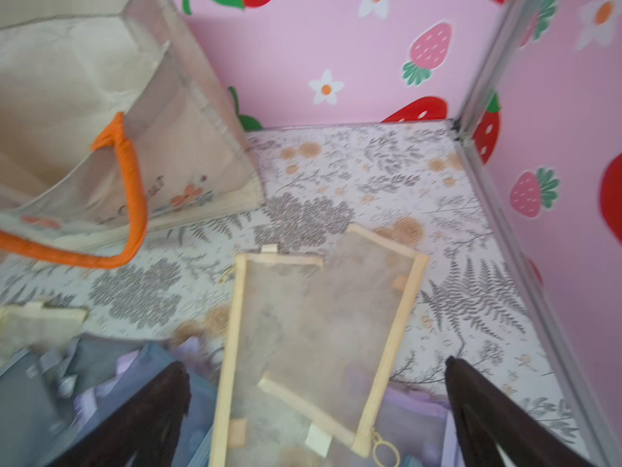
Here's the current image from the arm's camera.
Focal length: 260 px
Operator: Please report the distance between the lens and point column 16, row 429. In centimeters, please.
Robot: 29.2 cm
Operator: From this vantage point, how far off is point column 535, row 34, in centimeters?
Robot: 38.1 cm
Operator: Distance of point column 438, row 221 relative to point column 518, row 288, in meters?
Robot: 0.130 m
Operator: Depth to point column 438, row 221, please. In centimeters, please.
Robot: 40.0 cm
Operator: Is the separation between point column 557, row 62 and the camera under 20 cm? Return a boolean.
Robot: false
